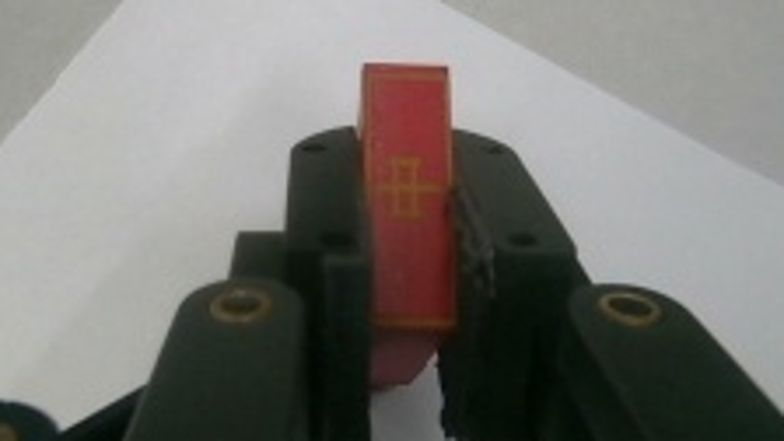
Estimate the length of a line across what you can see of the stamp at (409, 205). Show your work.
Real size ≈ 4.3 cm
Endpoints: (403, 66), (417, 374)
Size in pixels = sqrt((417 - 403)^2 + (374 - 66)^2) = 308 px
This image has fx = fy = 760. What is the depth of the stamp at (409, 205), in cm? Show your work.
Distance = focal length * real size / size in pixels = 760 * 4.3 / 308 = 10.6 cm
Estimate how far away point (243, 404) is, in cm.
6.5
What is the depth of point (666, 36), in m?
0.15
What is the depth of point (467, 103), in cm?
14.0
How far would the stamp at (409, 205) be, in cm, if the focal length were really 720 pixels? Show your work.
Distance = focal length * real size / size in pixels = 720 * 4.3 / 308 = 10.1 cm
